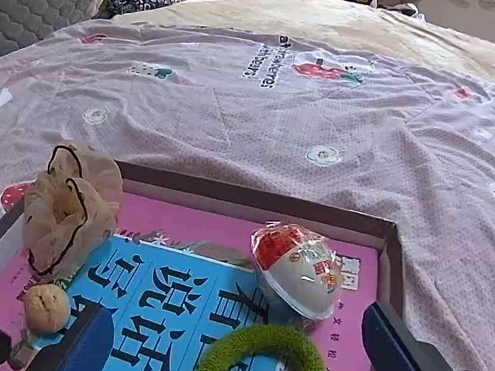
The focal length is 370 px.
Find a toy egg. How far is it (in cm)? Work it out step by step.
Pixel: (298, 270)
Opposite edges: (252, 247), (340, 290)
Span in the image = √((340 - 252)² + (290 - 247)²) = 98 px
True span ≈ 6.2 cm
Depth = focal length · true span / span in the image = 370 · 6.2 / 98 = 23.4 cm
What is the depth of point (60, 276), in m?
0.24
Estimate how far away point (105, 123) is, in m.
0.40
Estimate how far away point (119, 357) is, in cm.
21.2
